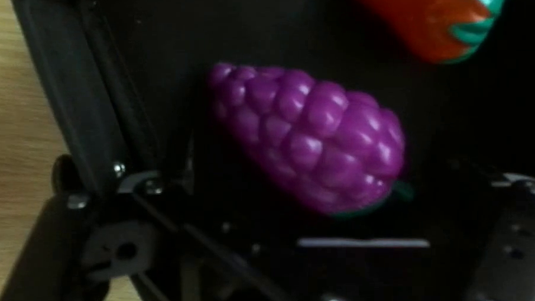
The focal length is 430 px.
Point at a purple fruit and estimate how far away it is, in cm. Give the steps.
Location: (312, 128)
Edges: (213, 107), (399, 172)
Span in pixels = √((399 - 213)² + (172 - 107)²) = 197 px
Real span ≈ 6.8 cm
Distance = focal length × real span / span in pixels = 430 × 6.8 / 197 = 14.8 cm
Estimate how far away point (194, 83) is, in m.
0.180
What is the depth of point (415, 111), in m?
0.189
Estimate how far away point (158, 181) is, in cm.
11.7
